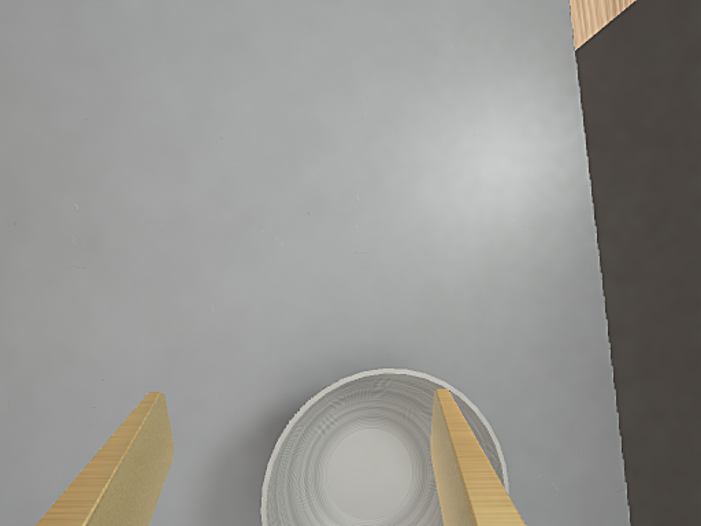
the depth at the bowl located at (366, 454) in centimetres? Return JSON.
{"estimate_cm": 38.8}
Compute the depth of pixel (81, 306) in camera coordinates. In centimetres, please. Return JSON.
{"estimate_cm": 36.7}
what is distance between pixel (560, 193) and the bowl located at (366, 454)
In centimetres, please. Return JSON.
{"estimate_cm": 26.1}
